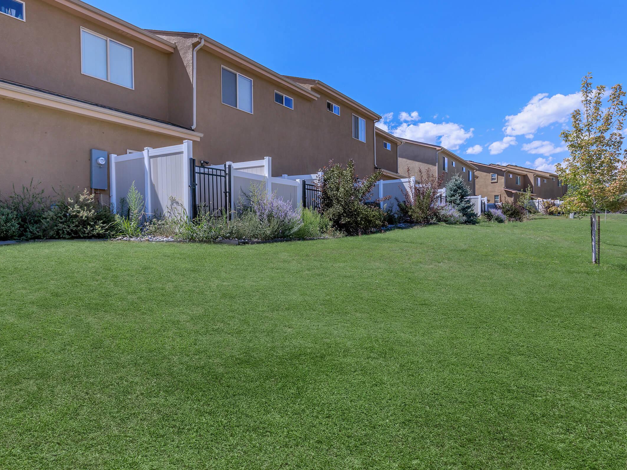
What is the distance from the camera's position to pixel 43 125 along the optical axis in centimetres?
993

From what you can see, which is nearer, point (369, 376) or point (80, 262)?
point (369, 376)

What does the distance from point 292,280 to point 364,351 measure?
8.40 feet

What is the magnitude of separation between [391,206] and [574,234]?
25.4ft

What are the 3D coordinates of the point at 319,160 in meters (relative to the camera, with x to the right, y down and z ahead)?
(0.31, -4.07, 20.85)

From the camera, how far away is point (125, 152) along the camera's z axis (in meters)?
11.8

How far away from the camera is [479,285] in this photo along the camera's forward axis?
19.6 ft

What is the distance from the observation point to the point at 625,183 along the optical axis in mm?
7757

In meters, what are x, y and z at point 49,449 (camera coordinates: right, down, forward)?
(-1.49, 1.21, 2.09)

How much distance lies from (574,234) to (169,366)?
16.5 m

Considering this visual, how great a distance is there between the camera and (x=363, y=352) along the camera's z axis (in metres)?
3.43

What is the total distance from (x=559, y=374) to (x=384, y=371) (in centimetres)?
139

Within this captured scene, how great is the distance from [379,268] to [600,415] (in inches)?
178

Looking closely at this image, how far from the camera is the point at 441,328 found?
406 cm

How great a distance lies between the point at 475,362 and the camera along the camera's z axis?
3280 mm

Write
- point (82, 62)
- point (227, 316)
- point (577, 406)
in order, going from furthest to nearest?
point (82, 62) > point (227, 316) > point (577, 406)

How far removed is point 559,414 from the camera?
2565 mm

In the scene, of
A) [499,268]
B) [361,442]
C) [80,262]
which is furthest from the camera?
[499,268]

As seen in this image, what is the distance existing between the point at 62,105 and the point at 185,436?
429 inches

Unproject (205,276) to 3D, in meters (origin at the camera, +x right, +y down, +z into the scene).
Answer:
(-1.66, 0.65, 5.82)

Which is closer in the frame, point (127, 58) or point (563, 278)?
point (563, 278)

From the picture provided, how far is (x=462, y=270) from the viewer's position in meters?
7.03

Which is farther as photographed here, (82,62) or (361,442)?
(82,62)
